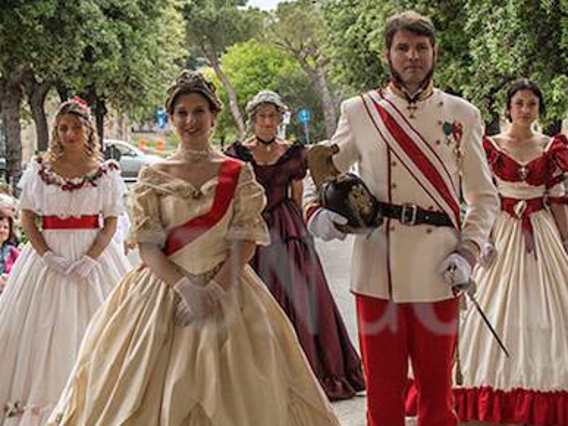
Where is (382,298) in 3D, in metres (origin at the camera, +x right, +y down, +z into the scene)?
(0.38, 0.33, 4.53)

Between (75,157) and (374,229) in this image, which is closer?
(374,229)

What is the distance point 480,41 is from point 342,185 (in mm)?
16165

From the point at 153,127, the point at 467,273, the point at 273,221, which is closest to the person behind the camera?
the point at 467,273

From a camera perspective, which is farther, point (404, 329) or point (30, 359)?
point (30, 359)

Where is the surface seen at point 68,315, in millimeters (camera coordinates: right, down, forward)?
(-1136, 533, 6182)

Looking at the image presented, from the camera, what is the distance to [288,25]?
49.0 meters

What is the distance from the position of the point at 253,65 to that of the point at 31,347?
53.5 m

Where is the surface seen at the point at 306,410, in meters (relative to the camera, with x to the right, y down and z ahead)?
(0.08, 0.72, 4.35)

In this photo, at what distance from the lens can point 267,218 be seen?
7.20 meters

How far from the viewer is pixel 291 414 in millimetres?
4294

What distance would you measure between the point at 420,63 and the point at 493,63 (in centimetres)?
1497

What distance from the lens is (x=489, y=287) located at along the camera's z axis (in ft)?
21.0

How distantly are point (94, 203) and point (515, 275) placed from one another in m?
2.31

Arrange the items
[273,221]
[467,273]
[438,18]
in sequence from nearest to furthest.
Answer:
[467,273] → [273,221] → [438,18]

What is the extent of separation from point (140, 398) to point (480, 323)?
2.62 metres

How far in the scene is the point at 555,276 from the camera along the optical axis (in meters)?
6.25

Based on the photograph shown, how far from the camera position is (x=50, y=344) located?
240 inches

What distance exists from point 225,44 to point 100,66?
26516 mm

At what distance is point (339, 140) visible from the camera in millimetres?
4623

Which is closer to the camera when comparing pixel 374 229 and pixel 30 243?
pixel 374 229

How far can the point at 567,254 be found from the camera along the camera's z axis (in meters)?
6.32

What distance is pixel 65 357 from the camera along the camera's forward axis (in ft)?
20.0
